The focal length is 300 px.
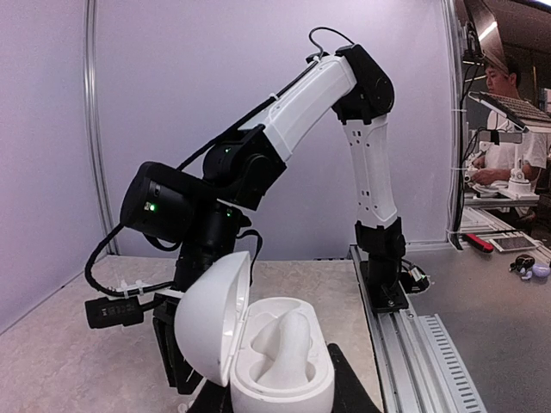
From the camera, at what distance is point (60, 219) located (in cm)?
67.3

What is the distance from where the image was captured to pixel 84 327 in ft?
1.556

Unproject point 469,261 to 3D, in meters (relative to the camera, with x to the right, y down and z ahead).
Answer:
(0.472, 0.132, 0.633)

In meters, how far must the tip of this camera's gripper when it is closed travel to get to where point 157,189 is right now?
0.218

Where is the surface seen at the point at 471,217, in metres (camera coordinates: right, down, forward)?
(0.681, 0.035, 0.913)

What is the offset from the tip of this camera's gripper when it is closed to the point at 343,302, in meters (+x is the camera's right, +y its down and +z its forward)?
(0.124, 0.129, 0.452)

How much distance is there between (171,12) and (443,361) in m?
0.987

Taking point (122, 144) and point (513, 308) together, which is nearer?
point (513, 308)

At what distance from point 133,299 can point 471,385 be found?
41.8 cm

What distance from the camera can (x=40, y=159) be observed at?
1.961 feet

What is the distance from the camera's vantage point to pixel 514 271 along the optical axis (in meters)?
0.545

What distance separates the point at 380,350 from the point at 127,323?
13.83 inches

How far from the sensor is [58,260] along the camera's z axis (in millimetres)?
653

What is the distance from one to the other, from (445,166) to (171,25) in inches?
32.81

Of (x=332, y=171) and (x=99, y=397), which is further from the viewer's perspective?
(x=332, y=171)

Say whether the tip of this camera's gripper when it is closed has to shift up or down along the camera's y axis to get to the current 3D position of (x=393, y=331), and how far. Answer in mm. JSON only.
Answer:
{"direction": "down", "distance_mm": 151}

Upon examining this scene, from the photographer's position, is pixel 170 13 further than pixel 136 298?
Yes

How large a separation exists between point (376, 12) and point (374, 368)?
0.778 meters

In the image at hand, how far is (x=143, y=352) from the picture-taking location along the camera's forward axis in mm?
423

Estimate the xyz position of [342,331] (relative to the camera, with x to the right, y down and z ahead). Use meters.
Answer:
(0.108, 0.204, 0.463)

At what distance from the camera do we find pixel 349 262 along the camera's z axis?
0.708 meters

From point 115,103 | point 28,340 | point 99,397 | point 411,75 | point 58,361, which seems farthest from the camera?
point 115,103

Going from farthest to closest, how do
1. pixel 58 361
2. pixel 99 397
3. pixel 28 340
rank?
pixel 28 340, pixel 58 361, pixel 99 397

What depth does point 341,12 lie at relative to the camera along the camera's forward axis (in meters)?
0.648

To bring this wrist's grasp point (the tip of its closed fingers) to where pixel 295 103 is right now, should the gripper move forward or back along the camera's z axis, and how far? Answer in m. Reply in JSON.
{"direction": "forward", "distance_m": 0.235}

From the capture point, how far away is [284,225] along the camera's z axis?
0.810 meters

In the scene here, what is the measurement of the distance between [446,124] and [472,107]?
8.6 centimetres
